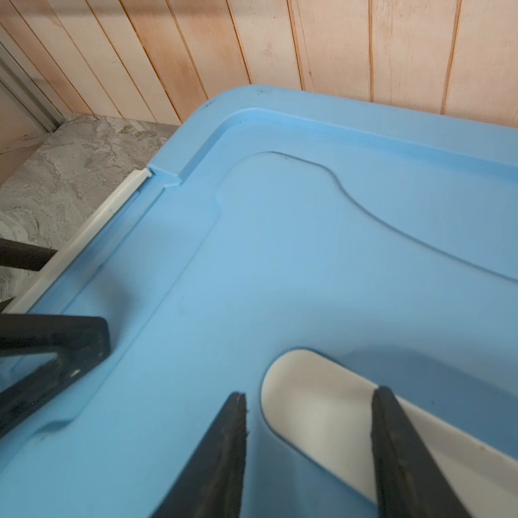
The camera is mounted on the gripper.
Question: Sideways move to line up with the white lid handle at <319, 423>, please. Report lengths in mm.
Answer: right by 4mm

